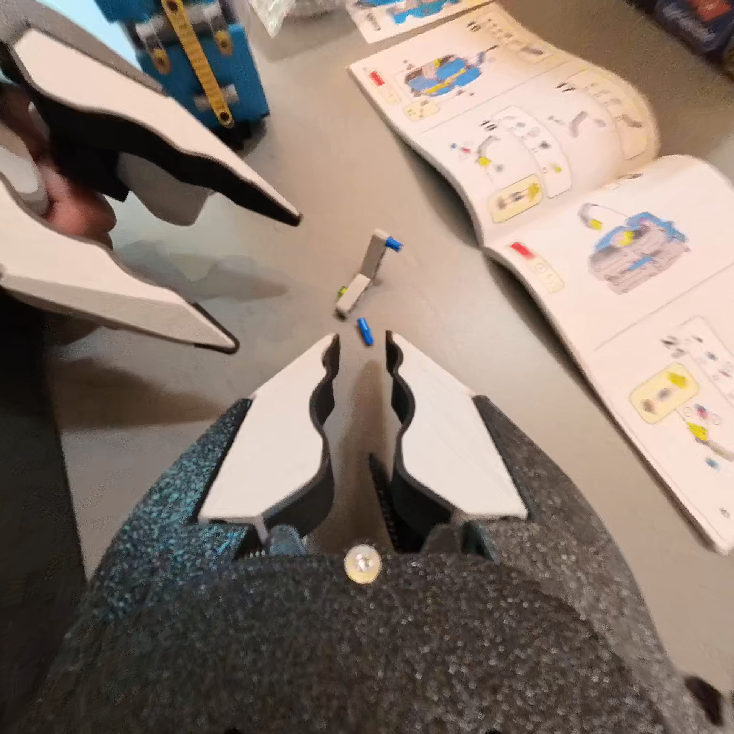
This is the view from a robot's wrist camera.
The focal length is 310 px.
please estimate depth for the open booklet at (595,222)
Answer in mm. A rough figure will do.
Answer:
173 mm
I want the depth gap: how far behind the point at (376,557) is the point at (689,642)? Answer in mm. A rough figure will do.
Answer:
79 mm
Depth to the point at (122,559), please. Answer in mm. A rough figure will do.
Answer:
56 mm
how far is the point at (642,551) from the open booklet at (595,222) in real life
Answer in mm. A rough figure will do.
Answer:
169 mm
